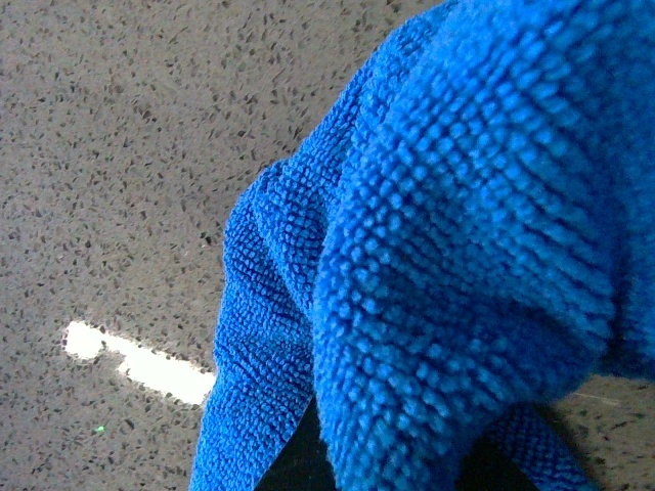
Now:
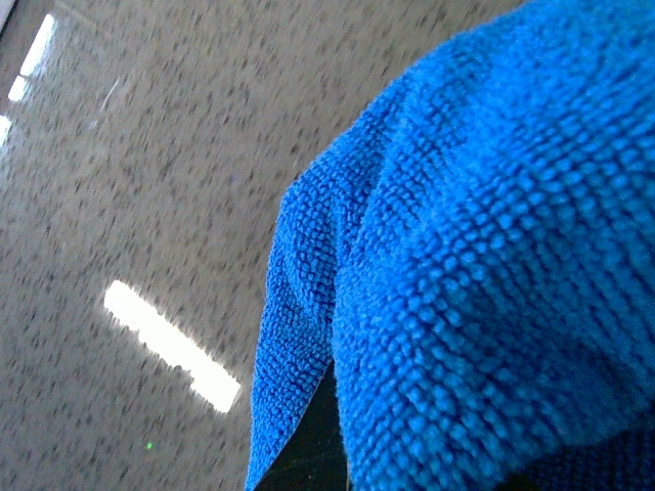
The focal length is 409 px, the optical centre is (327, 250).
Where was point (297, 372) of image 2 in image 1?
moved
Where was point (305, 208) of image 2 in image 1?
moved
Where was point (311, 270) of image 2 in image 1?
moved
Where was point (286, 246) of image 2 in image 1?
moved
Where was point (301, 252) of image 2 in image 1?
moved
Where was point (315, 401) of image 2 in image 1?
on the gripper
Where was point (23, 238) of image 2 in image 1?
out of view
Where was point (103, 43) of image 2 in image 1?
out of view
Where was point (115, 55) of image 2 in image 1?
out of view
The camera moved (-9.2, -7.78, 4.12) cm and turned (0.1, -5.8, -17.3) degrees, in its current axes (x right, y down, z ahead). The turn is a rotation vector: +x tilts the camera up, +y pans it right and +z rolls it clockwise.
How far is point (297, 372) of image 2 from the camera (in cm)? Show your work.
Same point in image 1: it moved, so can't triangulate
Depth ≈ 9.4 cm
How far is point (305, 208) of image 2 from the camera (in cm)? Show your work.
Same point in image 1: it moved, so can't triangulate
Depth ≈ 8.8 cm
